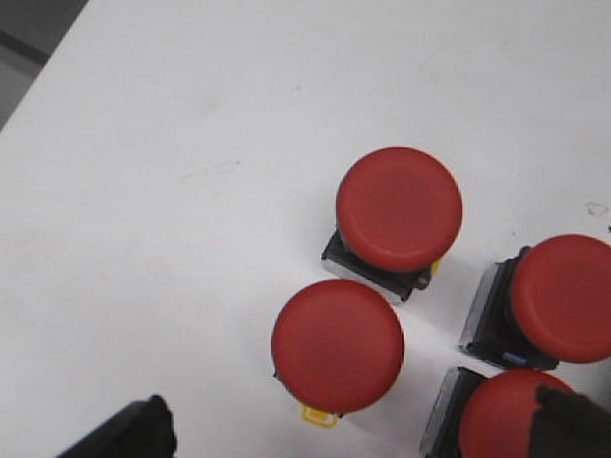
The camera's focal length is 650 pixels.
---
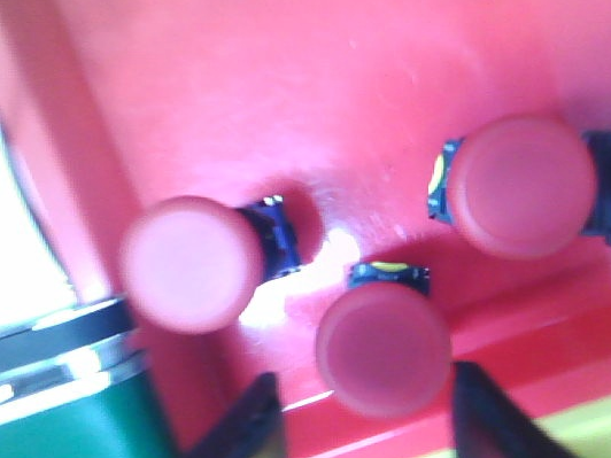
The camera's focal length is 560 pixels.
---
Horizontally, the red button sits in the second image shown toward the left.
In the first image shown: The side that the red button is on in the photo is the right.
